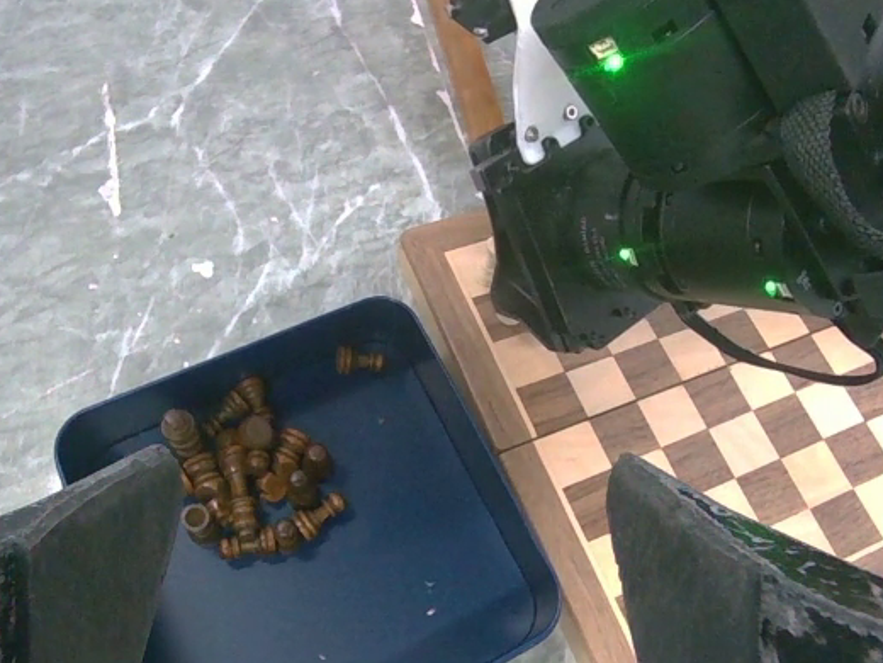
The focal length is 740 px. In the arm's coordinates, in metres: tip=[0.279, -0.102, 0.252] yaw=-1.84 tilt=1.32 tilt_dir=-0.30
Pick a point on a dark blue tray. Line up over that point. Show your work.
Dark blue tray: at (309, 645)
Spot straight below the gripper: (352, 615)
Offset right in the picture ≈ -0.021 m
Offset up in the picture ≈ -0.014 m
Picture right, in the arm's axes = (cos(yaw), sin(yaw)) = (cos(-1.84), sin(-1.84)) = (-0.266, -0.964)
Picture up, in the arm's axes = (-sin(yaw), cos(yaw)) = (0.964, -0.266)
Move = offset right · picture right + offset up · picture up = -0.021 · (-0.266, -0.964) + (-0.014) · (0.964, -0.266) = (-0.008, 0.024) m
Goal = tip + move = (0.279, -0.102) + (-0.008, 0.024) = (0.271, -0.078) m
Distance to move = √((-0.008)² + 0.024²) = 0.025 m
Lined up to begin with (within 0.02 m)? 0.025 ≥ 0.02, so no
